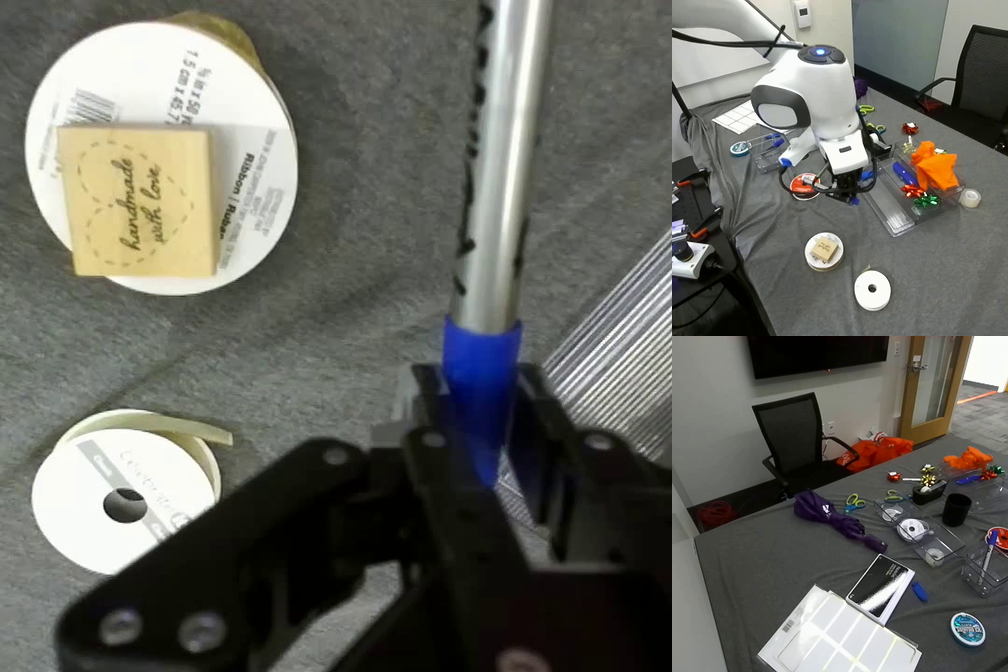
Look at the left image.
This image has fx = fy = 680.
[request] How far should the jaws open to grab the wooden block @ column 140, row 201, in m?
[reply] 0.051
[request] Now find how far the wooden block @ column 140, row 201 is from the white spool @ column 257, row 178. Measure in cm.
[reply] 4.5
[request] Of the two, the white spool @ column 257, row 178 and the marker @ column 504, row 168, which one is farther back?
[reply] white spool
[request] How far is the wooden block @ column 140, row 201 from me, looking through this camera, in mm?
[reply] 235
